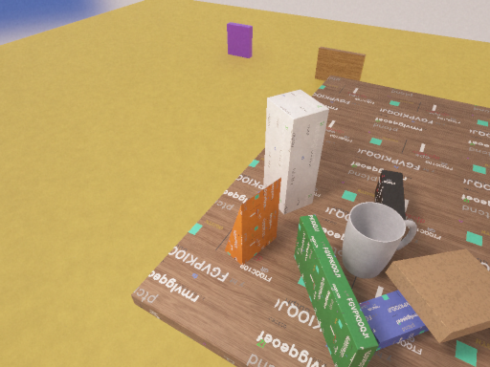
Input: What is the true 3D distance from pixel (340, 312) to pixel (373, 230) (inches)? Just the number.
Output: 8
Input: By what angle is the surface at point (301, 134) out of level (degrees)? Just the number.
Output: 90
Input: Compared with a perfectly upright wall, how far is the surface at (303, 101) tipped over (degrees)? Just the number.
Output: 90
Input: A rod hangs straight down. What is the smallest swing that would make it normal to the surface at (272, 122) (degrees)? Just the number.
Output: 90
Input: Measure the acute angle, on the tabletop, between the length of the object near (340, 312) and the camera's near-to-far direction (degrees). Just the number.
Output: 11
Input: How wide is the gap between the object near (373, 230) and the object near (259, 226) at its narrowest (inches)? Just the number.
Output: 4
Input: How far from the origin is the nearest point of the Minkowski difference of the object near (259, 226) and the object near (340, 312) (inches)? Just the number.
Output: 2
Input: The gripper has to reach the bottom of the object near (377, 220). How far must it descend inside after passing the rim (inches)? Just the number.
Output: 4
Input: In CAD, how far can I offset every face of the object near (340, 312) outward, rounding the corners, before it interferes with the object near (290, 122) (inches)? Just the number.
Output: 4
